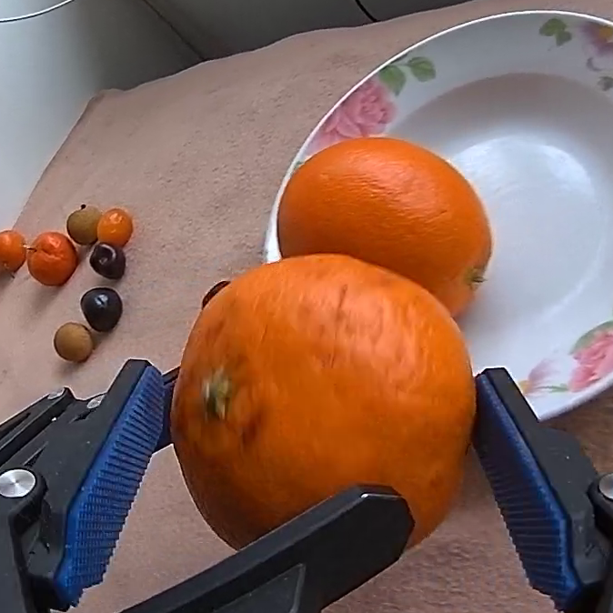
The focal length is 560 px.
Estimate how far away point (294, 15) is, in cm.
54.8
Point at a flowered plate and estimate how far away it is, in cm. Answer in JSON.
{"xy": [585, 141], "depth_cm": 19.9}
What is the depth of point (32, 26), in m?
0.505
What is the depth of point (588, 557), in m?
0.061
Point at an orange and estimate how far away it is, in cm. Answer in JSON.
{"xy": [377, 199], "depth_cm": 16.9}
